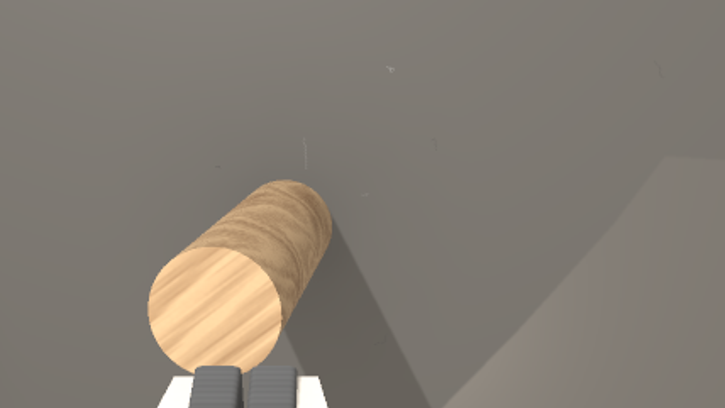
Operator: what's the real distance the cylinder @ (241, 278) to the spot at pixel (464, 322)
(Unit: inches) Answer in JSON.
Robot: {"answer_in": 3.7}
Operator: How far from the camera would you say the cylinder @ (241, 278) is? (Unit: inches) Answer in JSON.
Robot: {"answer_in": 6.6}
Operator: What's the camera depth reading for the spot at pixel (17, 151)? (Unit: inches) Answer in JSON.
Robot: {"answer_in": 9.7}
